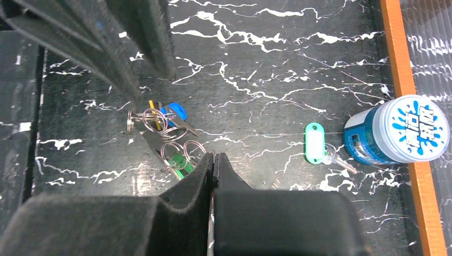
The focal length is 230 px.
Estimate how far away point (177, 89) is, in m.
0.27
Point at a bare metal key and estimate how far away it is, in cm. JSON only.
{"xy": [331, 158], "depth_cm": 26.9}
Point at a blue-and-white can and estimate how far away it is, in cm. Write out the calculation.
Location: (396, 133)
Endpoints: (393, 99), (399, 163)
Size in pixels = sqrt((399 - 393)**2 + (163 - 99)**2) = 64 px
True size ~ 6.0 cm
Distance from the camera = focal length * true size / size in pixels = 230 * 6.0 / 64 = 21.6 cm
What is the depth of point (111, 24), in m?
0.11
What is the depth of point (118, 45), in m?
0.12
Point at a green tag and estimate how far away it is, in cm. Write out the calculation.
Location: (314, 132)
Endpoints: (315, 122), (315, 164)
Size in pixels = 164 - 122 = 42 px
True size ~ 4.9 cm
Distance from the camera = focal length * true size / size in pixels = 230 * 4.9 / 42 = 26.8 cm
